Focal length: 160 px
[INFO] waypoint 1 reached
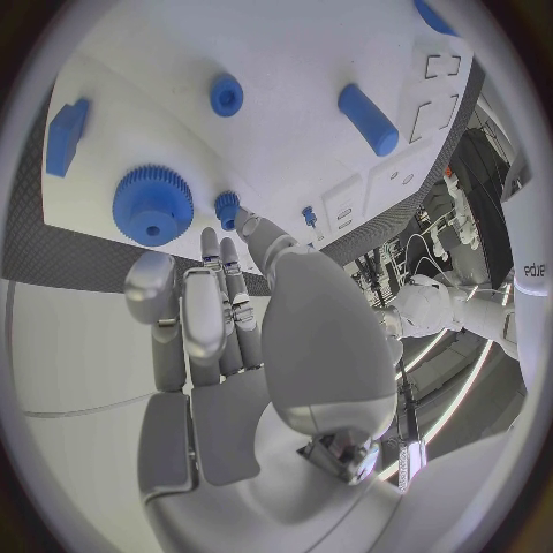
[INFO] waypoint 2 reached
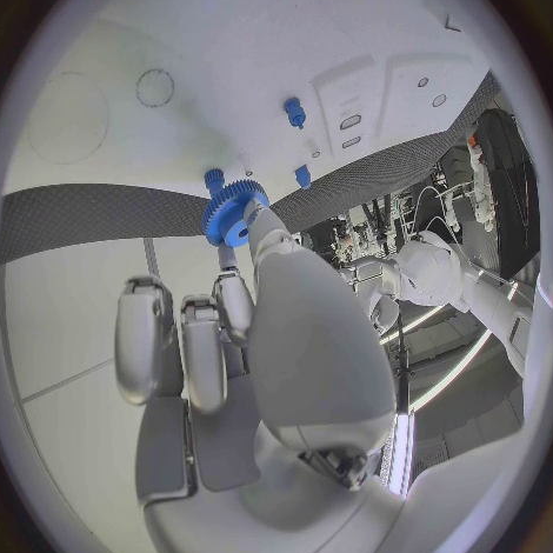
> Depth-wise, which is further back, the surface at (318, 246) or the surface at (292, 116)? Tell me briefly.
Looks like the surface at (318, 246).
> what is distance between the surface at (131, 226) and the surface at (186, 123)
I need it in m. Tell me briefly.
Estimated: 0.168m.
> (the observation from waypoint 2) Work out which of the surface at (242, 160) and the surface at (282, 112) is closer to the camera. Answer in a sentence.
That would be the surface at (282, 112).
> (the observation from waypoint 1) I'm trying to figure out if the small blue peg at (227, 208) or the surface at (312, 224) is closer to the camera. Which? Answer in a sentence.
The nearer one is the small blue peg at (227, 208).
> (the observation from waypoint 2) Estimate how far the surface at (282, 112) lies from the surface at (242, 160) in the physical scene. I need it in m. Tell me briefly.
Best guess: 0.065m.
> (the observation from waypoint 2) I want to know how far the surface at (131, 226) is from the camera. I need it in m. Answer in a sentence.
The camera is 0.168m from the surface at (131, 226).
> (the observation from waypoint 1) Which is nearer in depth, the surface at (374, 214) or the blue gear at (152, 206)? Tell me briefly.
The blue gear at (152, 206).
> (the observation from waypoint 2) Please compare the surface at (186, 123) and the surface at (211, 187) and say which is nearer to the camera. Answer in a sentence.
The surface at (186, 123) is closest.
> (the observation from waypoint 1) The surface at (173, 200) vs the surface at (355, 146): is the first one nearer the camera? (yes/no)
Yes
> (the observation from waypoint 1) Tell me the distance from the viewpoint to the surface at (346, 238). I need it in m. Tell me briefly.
About 0.342m.
